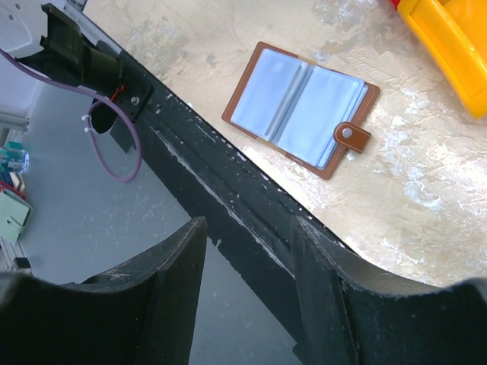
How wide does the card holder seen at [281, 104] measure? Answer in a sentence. The card holder seen at [281, 104] is approximately 9.6 cm in width.
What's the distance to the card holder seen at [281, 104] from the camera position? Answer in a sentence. The card holder seen at [281, 104] is at a depth of 33.2 cm.
